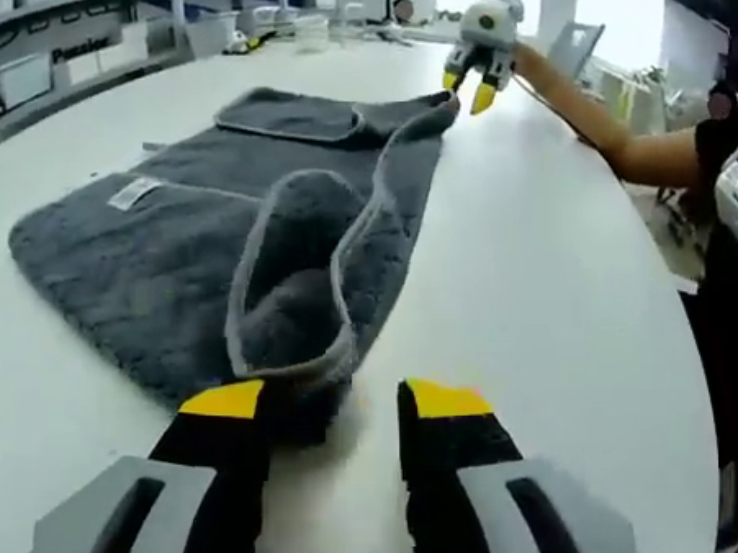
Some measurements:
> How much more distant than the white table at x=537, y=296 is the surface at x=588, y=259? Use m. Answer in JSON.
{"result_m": 0.031}
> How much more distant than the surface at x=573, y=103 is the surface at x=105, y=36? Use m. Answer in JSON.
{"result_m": 1.196}
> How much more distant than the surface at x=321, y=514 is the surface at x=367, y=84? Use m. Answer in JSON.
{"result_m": 0.484}
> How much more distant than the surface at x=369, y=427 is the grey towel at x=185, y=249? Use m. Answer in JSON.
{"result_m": 0.062}
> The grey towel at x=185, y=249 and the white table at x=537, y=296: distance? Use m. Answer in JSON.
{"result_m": 0.222}
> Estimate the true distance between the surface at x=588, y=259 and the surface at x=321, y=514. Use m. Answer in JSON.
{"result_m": 0.241}
